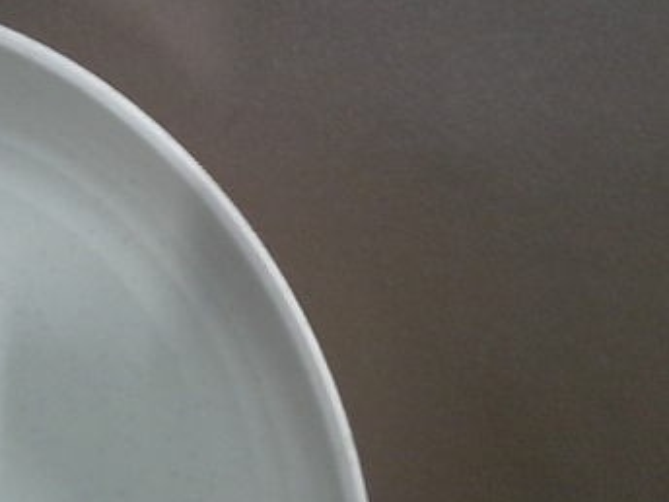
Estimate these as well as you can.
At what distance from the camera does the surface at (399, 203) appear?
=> Roughly 166 mm
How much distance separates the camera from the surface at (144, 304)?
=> Roughly 165 mm
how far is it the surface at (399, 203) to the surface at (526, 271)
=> Roughly 25 mm
